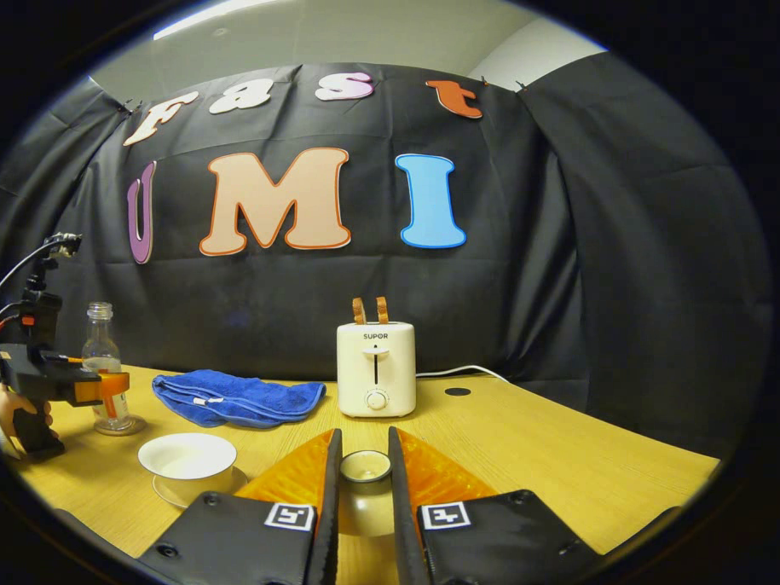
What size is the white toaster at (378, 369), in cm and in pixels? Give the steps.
Actual span ≈ 13.1 cm
Opposite edges: (337, 369), (414, 369)
Span in pixels = 414 − 337 = 77 px
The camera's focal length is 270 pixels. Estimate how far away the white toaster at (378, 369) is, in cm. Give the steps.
Distance from the camera = focal length × actual span / span in pixels = 270 × 13.1 / 77 = 45.9 cm
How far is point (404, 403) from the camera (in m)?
0.438
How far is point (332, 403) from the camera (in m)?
0.536
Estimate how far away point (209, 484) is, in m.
0.150
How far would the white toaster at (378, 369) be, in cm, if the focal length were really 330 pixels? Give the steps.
Distance from the camera = focal length × actual span / span in pixels = 330 × 13.1 / 77 = 56.1 cm
